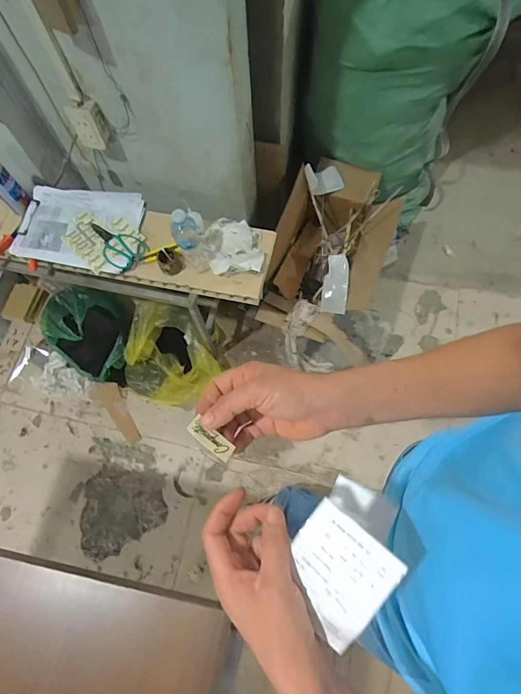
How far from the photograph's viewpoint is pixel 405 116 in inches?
48.55

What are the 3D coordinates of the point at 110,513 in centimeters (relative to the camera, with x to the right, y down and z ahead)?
(-50.1, 55.6, 134.9)

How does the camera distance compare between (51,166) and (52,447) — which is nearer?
(51,166)

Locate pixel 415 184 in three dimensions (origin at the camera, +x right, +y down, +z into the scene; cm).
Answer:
(58.2, -61.1, 152.2)

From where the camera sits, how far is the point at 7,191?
106.4 centimetres

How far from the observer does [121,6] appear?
0.781m

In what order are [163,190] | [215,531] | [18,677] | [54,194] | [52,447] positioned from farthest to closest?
[52,447] → [163,190] → [54,194] → [18,677] → [215,531]

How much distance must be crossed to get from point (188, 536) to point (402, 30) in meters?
1.552

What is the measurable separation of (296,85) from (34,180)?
799mm

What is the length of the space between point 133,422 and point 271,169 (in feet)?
3.205

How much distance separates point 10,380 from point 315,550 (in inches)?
60.36

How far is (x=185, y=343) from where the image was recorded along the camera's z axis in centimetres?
145.7

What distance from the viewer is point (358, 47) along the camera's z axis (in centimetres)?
103.1

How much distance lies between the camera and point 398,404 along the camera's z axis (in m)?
0.384

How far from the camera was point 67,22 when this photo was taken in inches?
30.54

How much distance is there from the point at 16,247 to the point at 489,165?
1815mm

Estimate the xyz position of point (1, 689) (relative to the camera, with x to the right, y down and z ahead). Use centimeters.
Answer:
(-56.8, 75.0, 88.7)

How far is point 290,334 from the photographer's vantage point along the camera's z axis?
4.150 feet

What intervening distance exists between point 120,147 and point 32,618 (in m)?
1.236

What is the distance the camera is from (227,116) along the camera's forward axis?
0.964 metres

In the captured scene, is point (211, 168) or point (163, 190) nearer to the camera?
point (211, 168)

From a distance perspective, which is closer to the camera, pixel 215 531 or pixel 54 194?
pixel 215 531

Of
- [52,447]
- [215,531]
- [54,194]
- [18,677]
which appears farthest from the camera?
[52,447]
